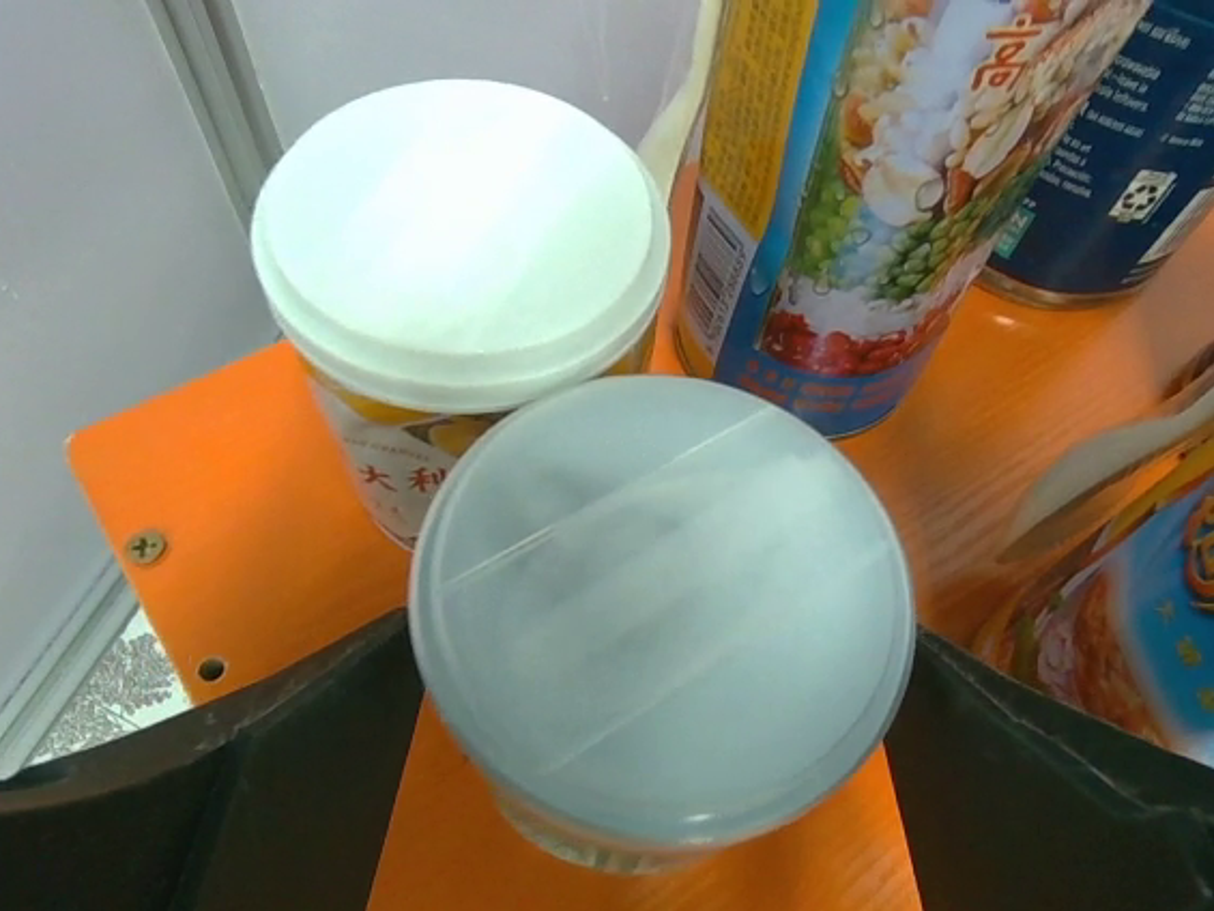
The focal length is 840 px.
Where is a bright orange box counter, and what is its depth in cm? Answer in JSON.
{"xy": [183, 516], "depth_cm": 18.1}
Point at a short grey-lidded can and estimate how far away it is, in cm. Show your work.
Location: (667, 613)
Opposite edges: (524, 412), (801, 814)
Size in the image = √((801 − 524)² + (814 − 412)²) = 488 px
Actual size ≈ 6.5 cm
Distance from the camera = focal length × actual size / size in the image = 840 × 6.5 / 488 = 11.2 cm
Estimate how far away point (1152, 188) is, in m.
0.199
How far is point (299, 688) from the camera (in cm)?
10.4
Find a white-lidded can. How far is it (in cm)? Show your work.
Location: (460, 237)
Opposite edges: (309, 376), (617, 138)
Size in the image = √((617 − 309)² + (376 − 138)²) = 389 px
Actual size ≈ 6.3 cm
Distance from the camera = focal length × actual size / size in the image = 840 × 6.3 / 389 = 13.6 cm
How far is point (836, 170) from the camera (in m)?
0.139
